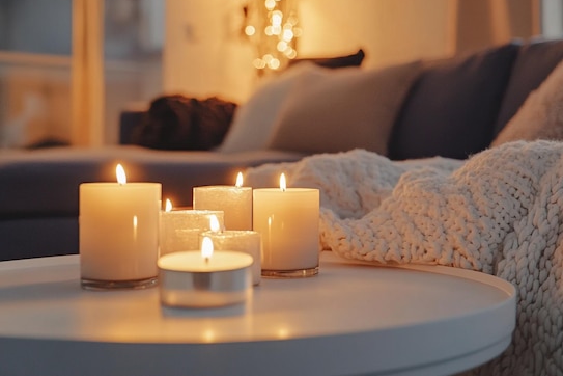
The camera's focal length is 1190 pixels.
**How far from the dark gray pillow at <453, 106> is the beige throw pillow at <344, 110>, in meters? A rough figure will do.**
0.43

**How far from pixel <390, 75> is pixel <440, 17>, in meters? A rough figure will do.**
0.92

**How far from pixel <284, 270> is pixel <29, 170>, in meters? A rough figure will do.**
1.33

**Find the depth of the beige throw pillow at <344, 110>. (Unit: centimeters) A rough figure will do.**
371

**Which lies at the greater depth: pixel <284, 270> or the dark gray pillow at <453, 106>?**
dark gray pillow at <453, 106>

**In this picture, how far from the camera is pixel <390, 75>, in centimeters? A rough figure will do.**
369

